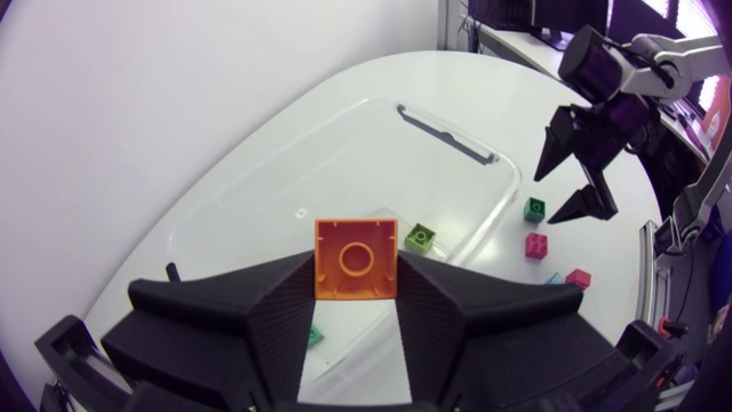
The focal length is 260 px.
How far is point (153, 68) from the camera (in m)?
0.317
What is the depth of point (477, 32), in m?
1.072
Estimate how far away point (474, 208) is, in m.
0.374
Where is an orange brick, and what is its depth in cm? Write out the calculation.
Position in the image: (356, 258)
Edges: (355, 218), (355, 299)
Size in pixels = 299 - 218 = 81 px
Real size ≈ 3.2 cm
Distance = focal length · real size / size in pixels = 260 · 3.2 / 81 = 10.3 cm
